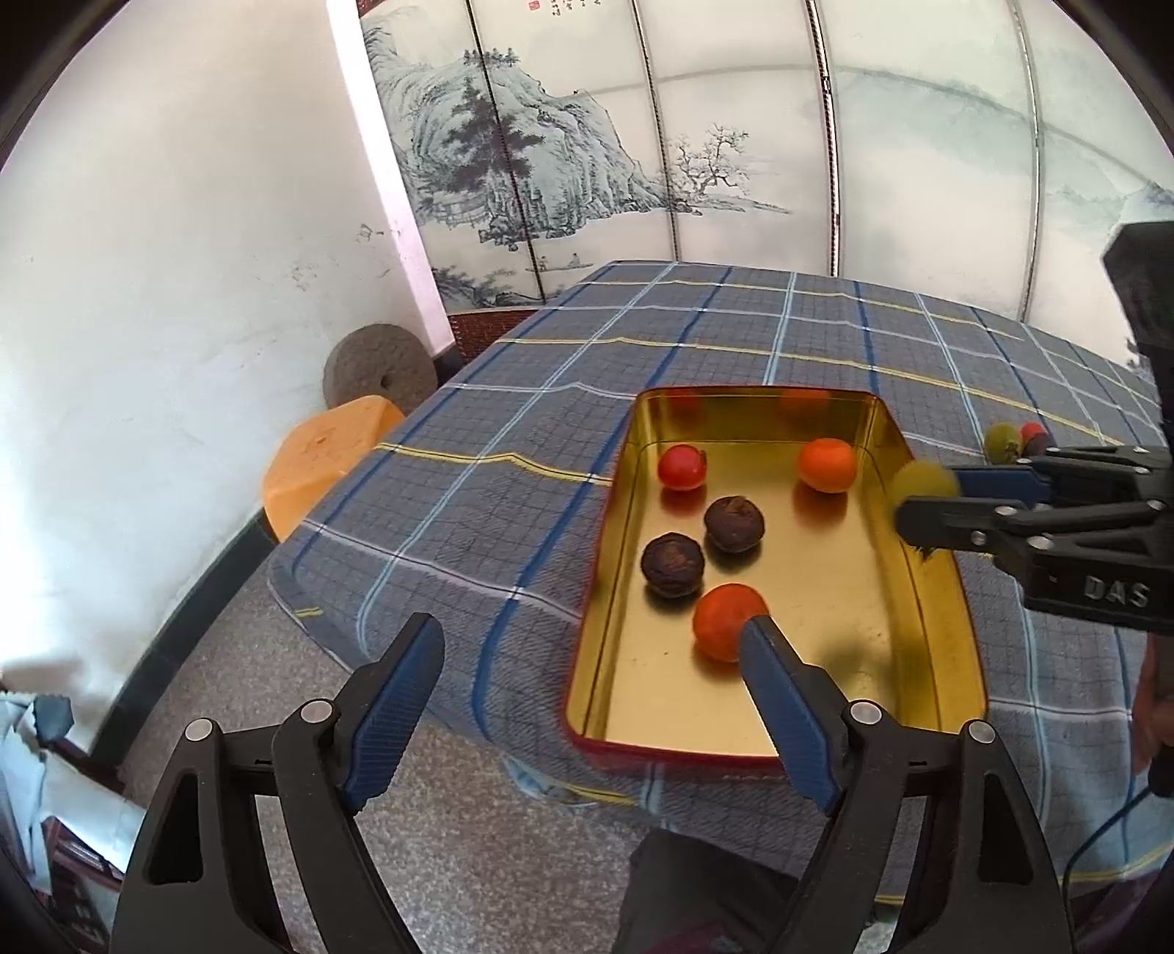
**To move the dark fruit at (735,525) onto the spot of the green fruit at (923,478) by the shortest path, which way does it go in the image, right or left?
1: right 2: left**
1: right

**Between the claim that the red fruit at (682,465) is further left than the green fruit at (923,478) and the claim that the green fruit at (923,478) is further left than the red fruit at (682,465), which is correct, the second claim or the first claim?
1: the second claim 2: the first claim**
2: the first claim

**To stretch a string straight from the camera to one object, which needs the longer string, the red fruit at (682,465) or the green fruit at (923,478)?
1: the green fruit 2: the red fruit**
2: the red fruit

